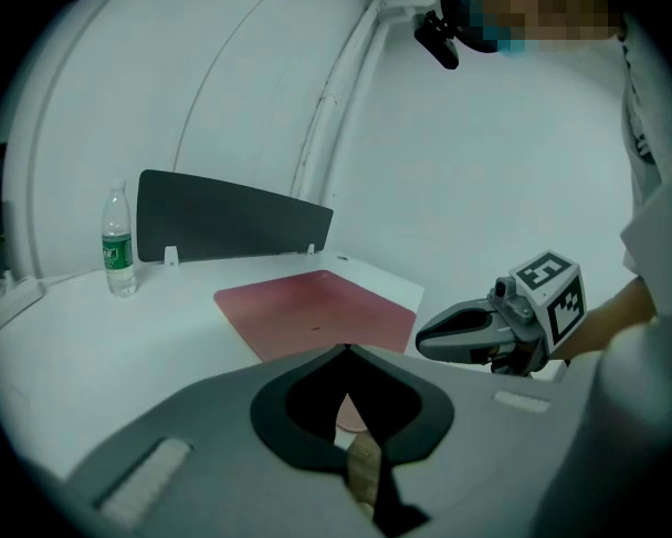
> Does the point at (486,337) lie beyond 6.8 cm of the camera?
yep
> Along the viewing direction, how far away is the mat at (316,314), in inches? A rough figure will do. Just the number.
15
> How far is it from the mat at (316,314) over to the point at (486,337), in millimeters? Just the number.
328
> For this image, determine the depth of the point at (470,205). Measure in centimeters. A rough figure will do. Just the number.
67
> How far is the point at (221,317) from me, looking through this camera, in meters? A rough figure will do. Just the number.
0.28
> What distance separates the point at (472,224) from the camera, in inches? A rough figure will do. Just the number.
27
